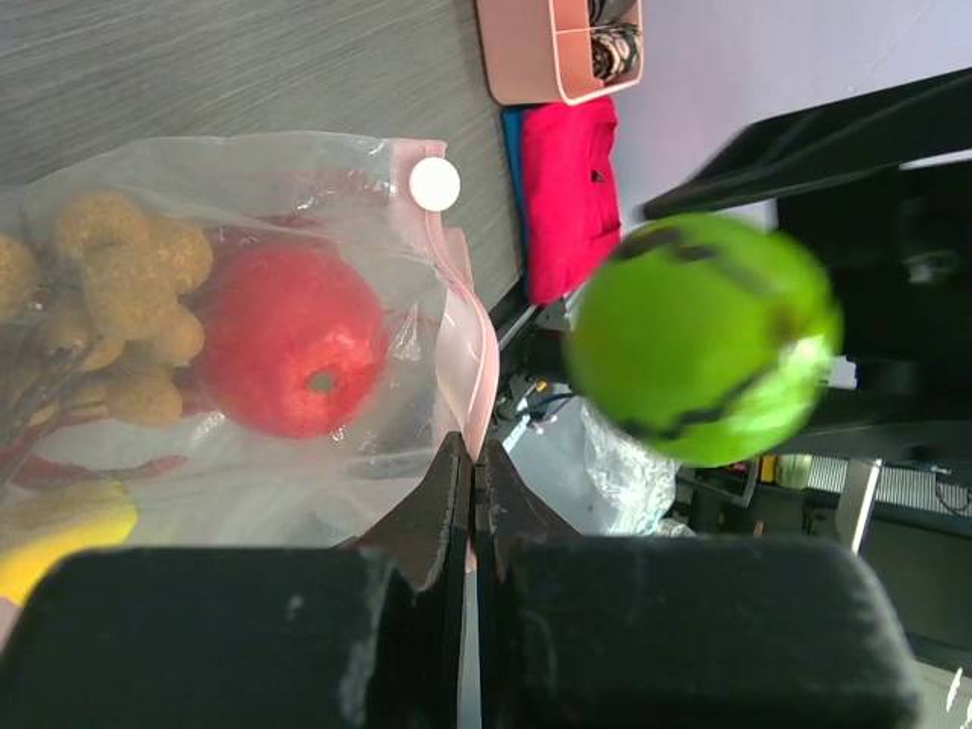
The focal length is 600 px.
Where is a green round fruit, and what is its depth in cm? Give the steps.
Position in the image: (703, 342)
Opposite edges: (586, 291), (822, 382)
Span in pixels = √((822 − 586)² + (382 − 291)²) = 253 px
Actual span ≈ 7.6 cm
Distance from the camera = focal length × actual span ÷ span in pixels = 600 × 7.6 ÷ 253 = 18.0 cm
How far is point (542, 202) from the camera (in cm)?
64.9
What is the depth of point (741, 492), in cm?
205.1
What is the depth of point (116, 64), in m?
0.312
